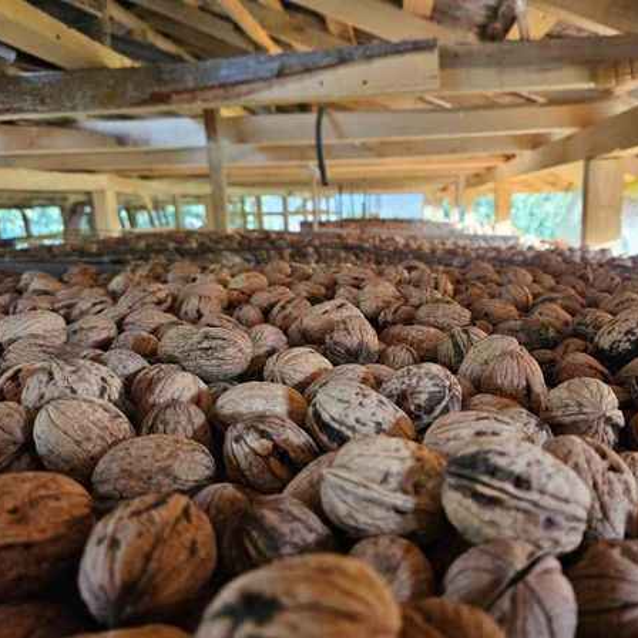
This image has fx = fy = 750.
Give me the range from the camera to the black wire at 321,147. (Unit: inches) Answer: I'd estimate 79.1 inches.
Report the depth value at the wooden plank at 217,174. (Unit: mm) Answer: The depth is 1997 millimetres.
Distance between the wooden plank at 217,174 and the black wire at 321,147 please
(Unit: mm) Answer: roughly 288 millimetres
